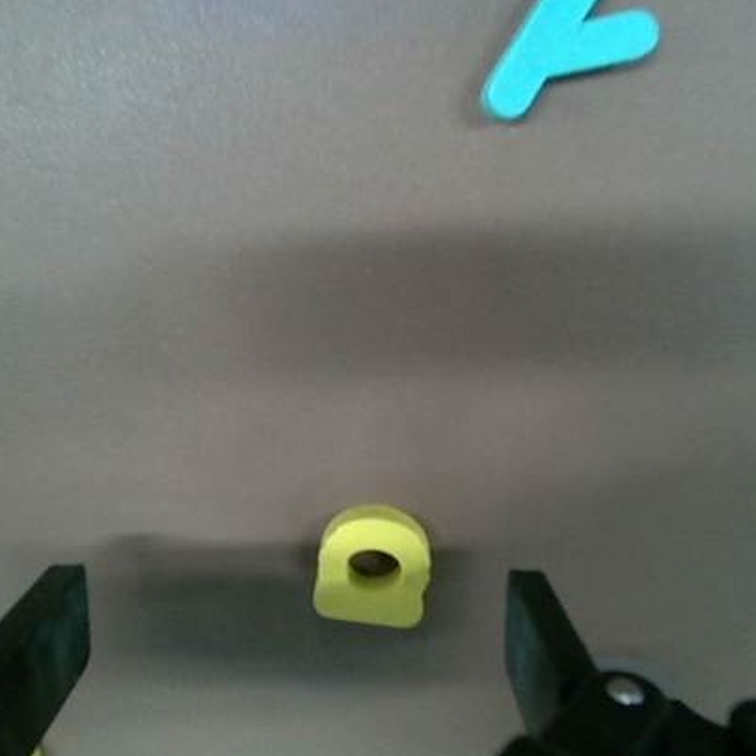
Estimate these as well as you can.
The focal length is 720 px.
- shift to point the jaws at the yellow round-bodied letter at (371, 567): Right by 1.5 centimetres, then up by 0.5 centimetres.
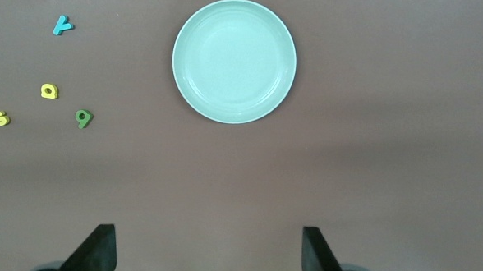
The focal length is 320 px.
- shift to point the jaws at the green plate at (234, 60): Right by 1.7 centimetres, then up by 11.2 centimetres.
